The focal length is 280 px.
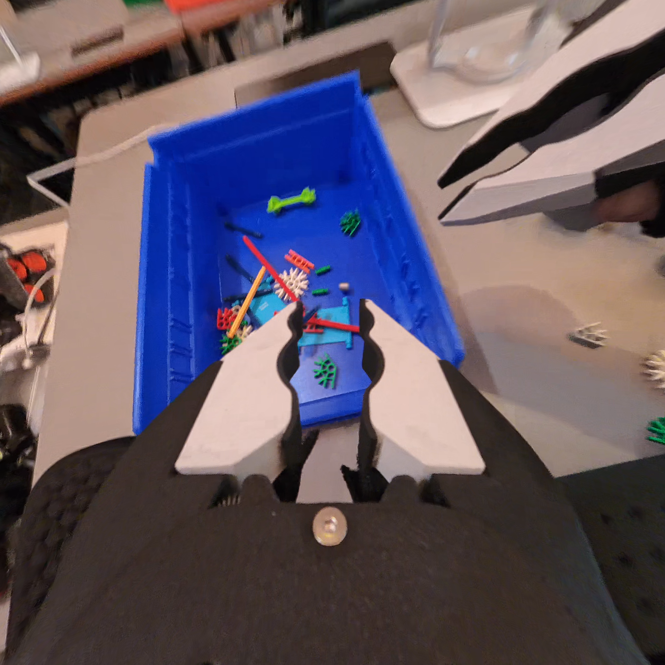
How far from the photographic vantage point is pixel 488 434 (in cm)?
6.9

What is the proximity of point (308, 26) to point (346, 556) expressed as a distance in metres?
1.724

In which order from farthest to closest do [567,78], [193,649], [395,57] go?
[395,57] → [567,78] → [193,649]

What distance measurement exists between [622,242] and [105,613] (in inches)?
16.41

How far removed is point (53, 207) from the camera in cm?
173.4

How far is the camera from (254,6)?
1.142m

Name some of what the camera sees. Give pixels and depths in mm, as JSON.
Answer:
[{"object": "red rod", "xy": [268, 266], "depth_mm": 313}, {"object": "green connector", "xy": [325, 372], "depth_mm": 273}, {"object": "orange rod", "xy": [248, 300], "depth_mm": 296}, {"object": "blue bin", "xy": [162, 287], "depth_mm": 234}, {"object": "light-blue flat panel", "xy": [329, 336], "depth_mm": 285}, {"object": "white snowflake-shaped connector", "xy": [293, 282], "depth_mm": 305}]

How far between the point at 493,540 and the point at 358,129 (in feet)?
1.088

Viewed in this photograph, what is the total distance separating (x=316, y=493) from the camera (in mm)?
243

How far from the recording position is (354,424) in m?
0.258

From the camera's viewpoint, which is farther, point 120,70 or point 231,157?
point 120,70

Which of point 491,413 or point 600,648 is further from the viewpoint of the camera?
point 491,413

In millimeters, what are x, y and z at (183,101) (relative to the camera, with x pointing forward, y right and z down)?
(455, -243, -377)

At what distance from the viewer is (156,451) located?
0.065 m

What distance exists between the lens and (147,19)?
4.007 feet

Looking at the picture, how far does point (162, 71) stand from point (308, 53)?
141.6cm

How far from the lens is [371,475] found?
0.772ft

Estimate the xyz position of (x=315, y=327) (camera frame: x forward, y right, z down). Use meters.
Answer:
(0.287, -0.018, -0.006)
